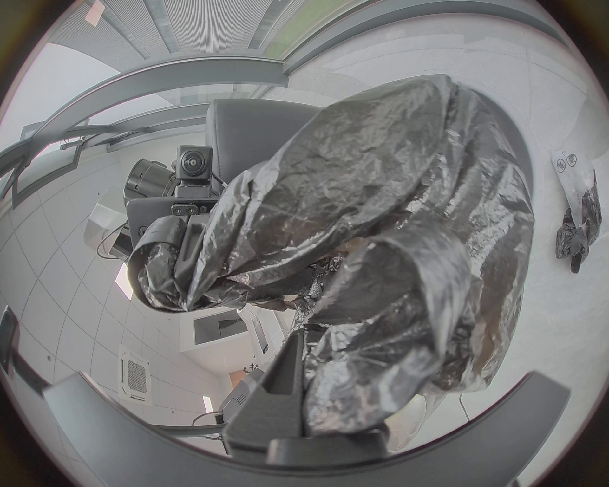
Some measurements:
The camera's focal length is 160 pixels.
Estimate how far from the lens the surface at (197, 156) is. 11.0 centimetres
Of the surface at (181, 156) and the surface at (224, 171), is the latter farther from the camera? True or false? True
depth from camera for the surface at (215, 163) 23.6 centimetres
